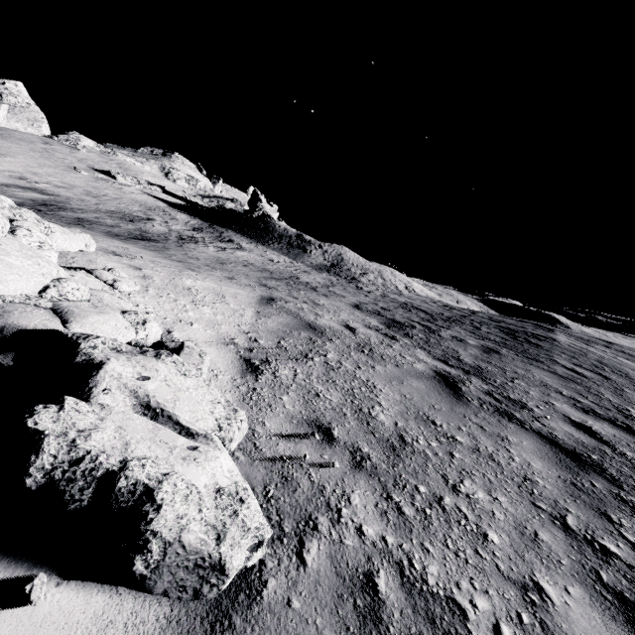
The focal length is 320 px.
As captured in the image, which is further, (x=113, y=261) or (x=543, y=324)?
(x=543, y=324)

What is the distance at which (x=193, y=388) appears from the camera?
2.30 m

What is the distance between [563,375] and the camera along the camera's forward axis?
7176 mm

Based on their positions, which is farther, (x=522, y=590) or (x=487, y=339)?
(x=487, y=339)

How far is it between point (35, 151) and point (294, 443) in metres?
39.3

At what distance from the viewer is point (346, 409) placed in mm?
3492

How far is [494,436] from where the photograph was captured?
372cm

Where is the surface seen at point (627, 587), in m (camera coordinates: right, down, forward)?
(2.11, 1.84, 2.16)

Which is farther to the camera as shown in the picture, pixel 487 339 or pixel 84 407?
pixel 487 339

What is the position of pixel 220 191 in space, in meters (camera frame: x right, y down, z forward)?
(-17.15, -22.25, 56.28)

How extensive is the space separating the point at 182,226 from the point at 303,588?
2793 cm

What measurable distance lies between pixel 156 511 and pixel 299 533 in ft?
3.04

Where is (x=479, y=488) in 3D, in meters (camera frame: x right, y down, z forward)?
(1.41, 1.49, 2.77)

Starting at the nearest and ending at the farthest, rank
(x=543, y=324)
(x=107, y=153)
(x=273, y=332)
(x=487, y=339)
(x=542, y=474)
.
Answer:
(x=542, y=474)
(x=273, y=332)
(x=487, y=339)
(x=543, y=324)
(x=107, y=153)

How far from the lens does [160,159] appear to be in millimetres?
48312

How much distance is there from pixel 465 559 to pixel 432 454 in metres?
1.04

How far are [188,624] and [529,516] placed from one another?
102 inches

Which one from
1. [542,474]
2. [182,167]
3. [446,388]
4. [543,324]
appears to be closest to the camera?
[542,474]

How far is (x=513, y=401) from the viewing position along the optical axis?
5.01 m

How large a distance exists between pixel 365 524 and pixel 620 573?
1.88 m

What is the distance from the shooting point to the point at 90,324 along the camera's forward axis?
8.23ft

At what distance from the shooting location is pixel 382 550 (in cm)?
199

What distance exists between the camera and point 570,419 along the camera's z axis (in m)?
4.78
